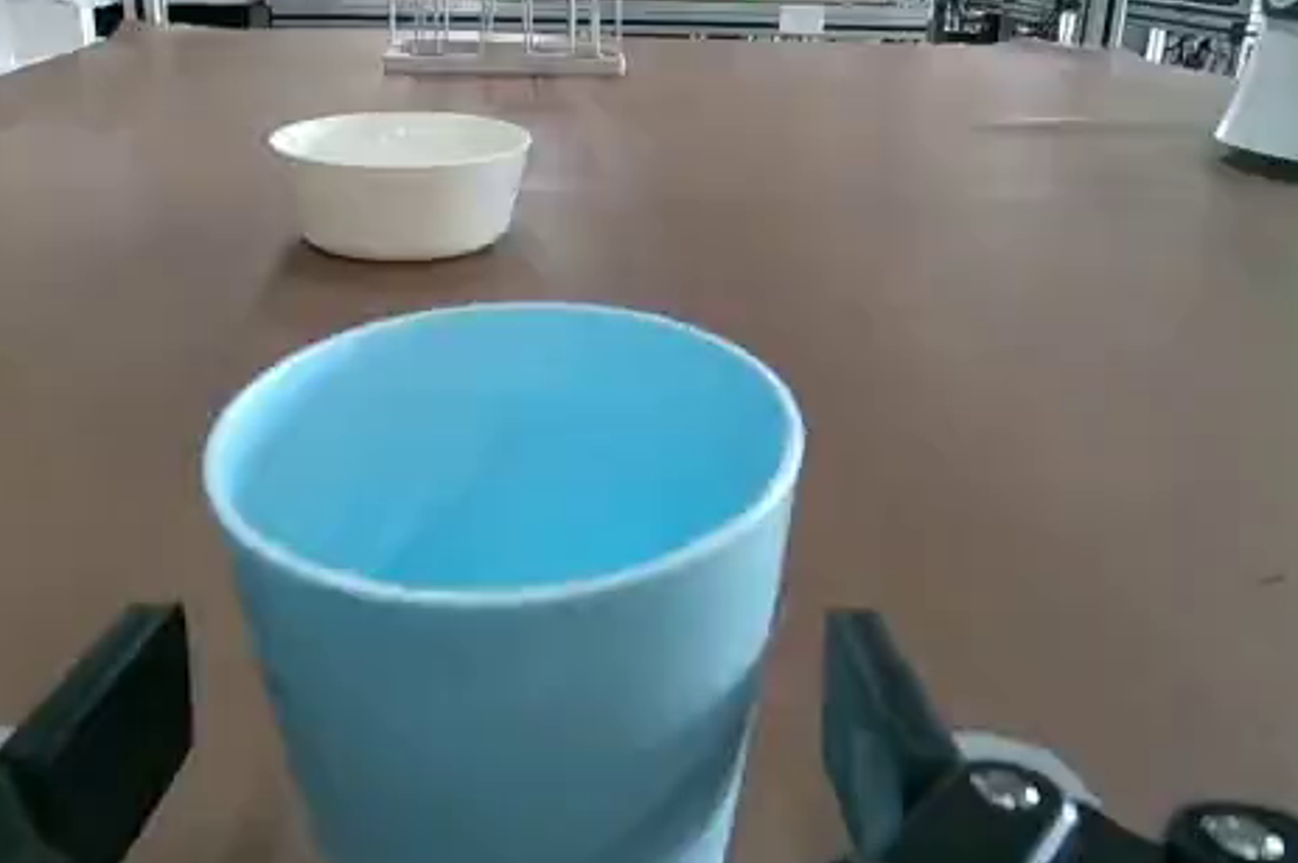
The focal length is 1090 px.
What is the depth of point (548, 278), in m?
0.461
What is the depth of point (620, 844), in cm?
12.9
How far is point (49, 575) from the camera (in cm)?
25.1
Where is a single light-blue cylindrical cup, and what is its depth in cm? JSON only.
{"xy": [506, 620], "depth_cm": 11.2}
